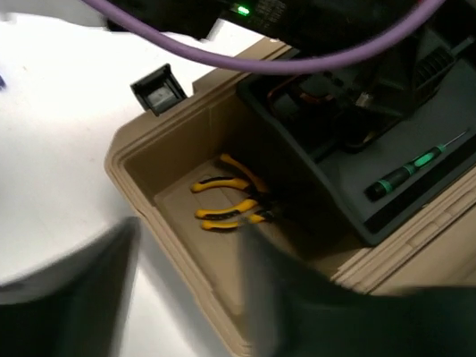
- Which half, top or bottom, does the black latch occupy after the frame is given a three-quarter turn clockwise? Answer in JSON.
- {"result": "bottom"}
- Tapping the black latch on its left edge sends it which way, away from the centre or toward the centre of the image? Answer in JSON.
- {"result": "toward the centre"}
